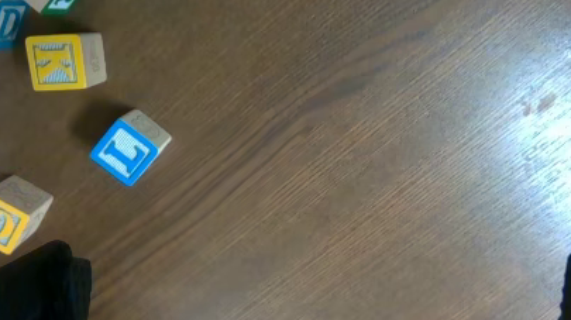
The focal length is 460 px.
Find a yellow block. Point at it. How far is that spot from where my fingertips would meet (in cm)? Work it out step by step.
Where the fingertips would meet: pixel (301, 271), depth ≈ 9.5 cm
Yellow block: pixel (54, 50), depth ≈ 25.4 cm
Forward = object depth − fingertip depth = 25.4 − 9.5 = 15.9 cm
Right of the fingertips ≈ -13.8 cm
Down from the fingertips ≈ -6.4 cm
Distance = √(forward² + right² + down²) = √(15.9² + (-13.8)² + (-6.4)²) = 22.0 cm
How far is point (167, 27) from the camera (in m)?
0.284
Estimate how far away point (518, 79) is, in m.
0.296
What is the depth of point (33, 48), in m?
0.253
